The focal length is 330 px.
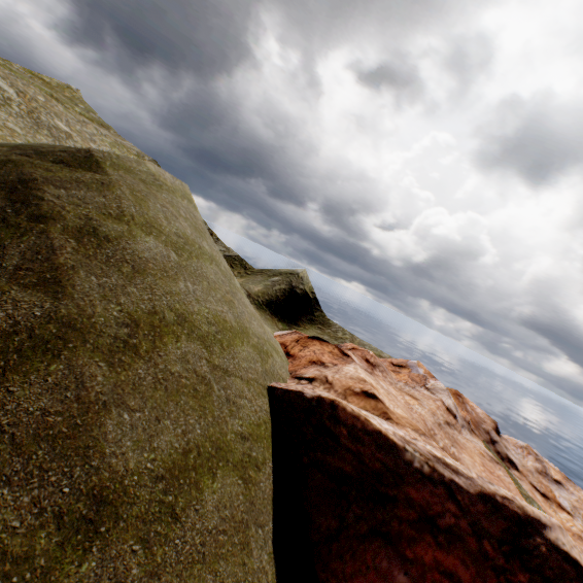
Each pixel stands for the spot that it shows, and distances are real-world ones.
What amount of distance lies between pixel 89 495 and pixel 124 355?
2905 millimetres

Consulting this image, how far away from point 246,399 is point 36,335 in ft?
19.3

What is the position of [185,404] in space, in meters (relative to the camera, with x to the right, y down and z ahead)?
(-2.72, 2.93, 8.44)

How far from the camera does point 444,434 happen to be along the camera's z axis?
17.0 meters

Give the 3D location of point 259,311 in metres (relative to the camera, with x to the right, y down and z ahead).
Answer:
(-2.76, 1.78, 28.01)

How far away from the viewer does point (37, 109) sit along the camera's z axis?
3166 centimetres

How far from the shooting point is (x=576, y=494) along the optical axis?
1120 inches

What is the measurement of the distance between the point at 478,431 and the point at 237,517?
76.8 ft

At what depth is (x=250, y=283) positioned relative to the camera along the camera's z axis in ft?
105

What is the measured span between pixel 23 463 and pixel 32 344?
2251mm

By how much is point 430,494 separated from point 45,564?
9.92 m

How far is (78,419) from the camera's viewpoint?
6.51m

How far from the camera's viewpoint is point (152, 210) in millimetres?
11681

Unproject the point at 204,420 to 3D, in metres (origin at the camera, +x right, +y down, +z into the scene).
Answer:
(-2.32, 3.46, 8.69)

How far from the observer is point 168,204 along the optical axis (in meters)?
12.7

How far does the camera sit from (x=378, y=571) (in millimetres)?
9435

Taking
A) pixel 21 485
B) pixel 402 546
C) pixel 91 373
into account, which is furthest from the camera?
pixel 402 546

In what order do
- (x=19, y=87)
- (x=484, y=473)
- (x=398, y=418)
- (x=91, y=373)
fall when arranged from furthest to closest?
(x=19, y=87) > (x=484, y=473) > (x=398, y=418) > (x=91, y=373)

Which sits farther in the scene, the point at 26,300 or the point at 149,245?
the point at 149,245

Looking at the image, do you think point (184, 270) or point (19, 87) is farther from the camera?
point (19, 87)

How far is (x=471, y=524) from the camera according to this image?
9.85m

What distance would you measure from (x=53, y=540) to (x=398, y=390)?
633 inches

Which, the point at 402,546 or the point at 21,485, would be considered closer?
the point at 21,485
